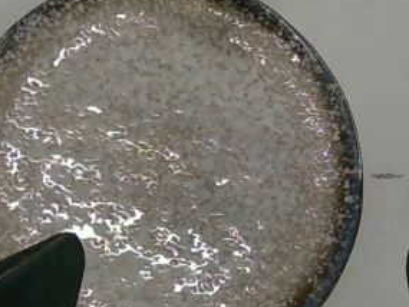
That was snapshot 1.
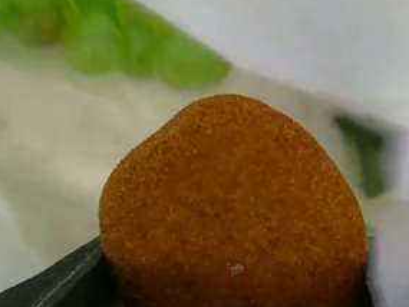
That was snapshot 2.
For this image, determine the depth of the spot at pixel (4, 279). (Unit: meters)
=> 0.154 meters
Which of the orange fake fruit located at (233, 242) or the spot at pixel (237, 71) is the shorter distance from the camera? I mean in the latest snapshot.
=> The orange fake fruit located at (233, 242)
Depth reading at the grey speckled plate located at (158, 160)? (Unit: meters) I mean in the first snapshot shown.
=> 0.391 meters
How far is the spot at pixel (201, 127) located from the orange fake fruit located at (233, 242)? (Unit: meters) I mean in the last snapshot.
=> 0.024 meters
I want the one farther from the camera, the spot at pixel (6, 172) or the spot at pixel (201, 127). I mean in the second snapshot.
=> The spot at pixel (6, 172)
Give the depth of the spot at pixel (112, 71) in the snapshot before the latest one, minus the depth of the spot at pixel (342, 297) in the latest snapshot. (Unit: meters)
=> 0.288 meters
